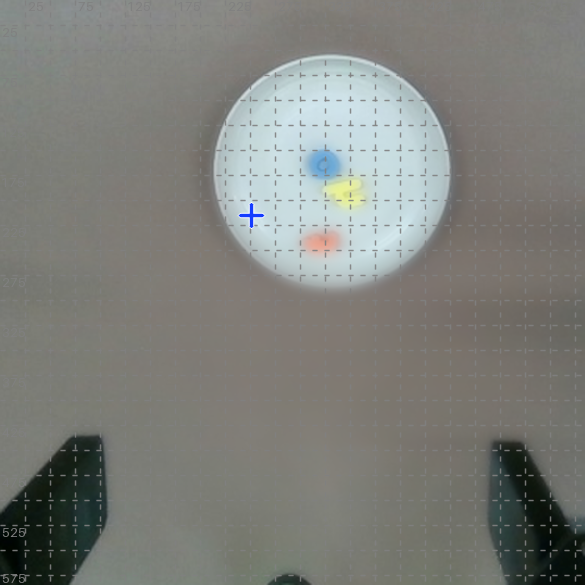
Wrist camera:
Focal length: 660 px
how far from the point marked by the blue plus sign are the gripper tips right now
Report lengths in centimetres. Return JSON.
{"result_cm": 42.8}
